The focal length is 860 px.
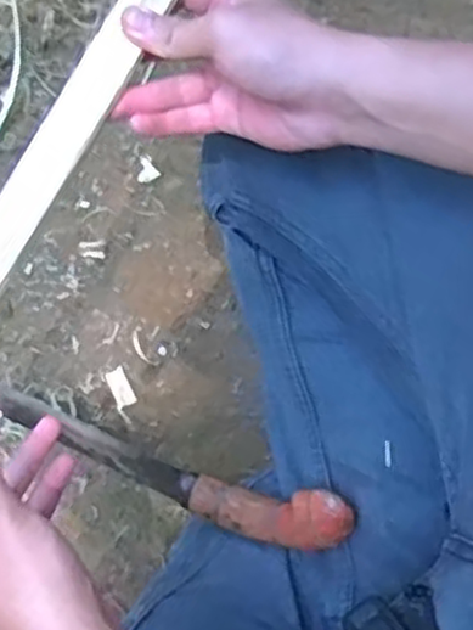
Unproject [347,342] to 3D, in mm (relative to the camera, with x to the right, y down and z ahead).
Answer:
(71, 18, 549)

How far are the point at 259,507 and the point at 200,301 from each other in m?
0.252

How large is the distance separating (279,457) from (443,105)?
0.315 m

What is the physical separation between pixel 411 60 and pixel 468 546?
0.860 ft

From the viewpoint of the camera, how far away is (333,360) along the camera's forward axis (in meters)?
0.559

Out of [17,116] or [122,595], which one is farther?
[17,116]

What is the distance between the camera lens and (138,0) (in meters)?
0.486

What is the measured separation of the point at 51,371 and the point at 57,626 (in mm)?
396

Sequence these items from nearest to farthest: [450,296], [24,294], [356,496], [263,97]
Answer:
[263,97] → [450,296] → [356,496] → [24,294]

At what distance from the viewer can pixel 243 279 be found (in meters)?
0.583

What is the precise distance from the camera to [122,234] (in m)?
0.823

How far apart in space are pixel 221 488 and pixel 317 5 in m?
0.522

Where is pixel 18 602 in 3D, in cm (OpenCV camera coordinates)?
(-10.0, 13.3, 40.8)

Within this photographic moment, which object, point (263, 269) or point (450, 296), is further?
point (263, 269)

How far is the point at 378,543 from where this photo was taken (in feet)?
1.836

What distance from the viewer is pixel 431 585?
482 mm

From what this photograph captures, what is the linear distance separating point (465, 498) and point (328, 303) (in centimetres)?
14.8

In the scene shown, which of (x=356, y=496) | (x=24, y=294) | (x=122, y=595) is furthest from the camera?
(x=24, y=294)

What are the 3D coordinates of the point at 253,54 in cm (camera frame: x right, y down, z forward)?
(0.9, -13.3, 44.4)

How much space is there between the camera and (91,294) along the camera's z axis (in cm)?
80.3

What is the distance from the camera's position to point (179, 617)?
54.8 cm

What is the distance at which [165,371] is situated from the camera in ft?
2.540

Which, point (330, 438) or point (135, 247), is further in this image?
point (135, 247)
